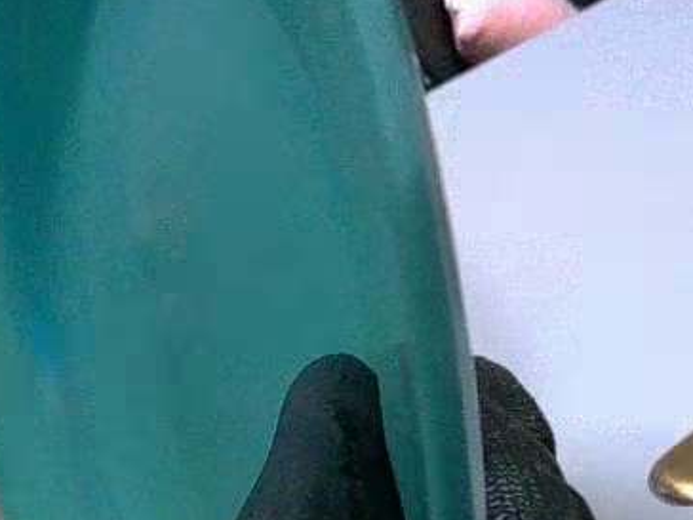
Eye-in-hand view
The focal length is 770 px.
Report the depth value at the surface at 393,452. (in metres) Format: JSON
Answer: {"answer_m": 0.076}
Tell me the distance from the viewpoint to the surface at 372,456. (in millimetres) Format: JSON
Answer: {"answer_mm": 72}
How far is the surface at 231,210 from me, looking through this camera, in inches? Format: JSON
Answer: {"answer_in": 4.9}
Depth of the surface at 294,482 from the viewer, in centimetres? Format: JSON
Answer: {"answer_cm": 6.7}
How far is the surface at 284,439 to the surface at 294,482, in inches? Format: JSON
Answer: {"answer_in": 0.4}
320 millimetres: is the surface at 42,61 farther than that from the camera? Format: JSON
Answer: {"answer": false}
